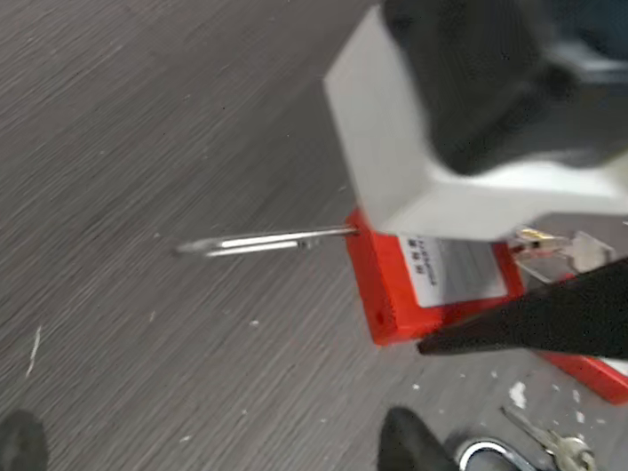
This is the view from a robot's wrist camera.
In this image, the depth of the small silver key @ (576, 464) is roughly 32.6cm.
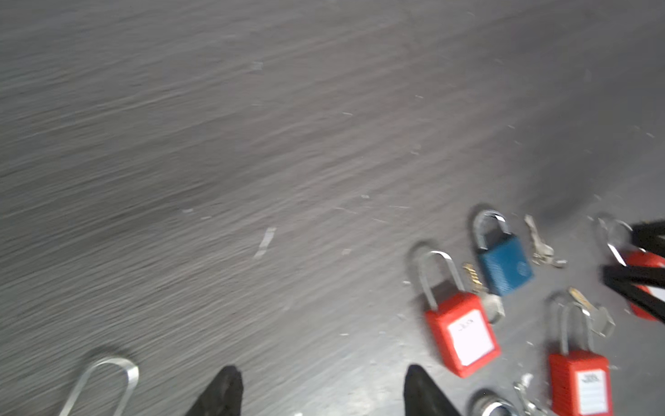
In this image, the depth of point (297, 348) is roughly 21.7cm.
